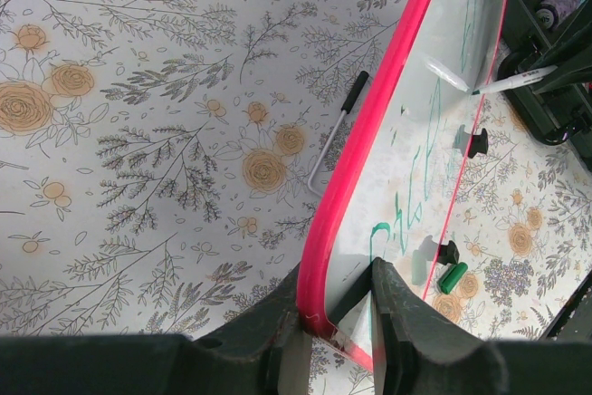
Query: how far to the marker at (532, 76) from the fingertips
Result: 28.3 cm
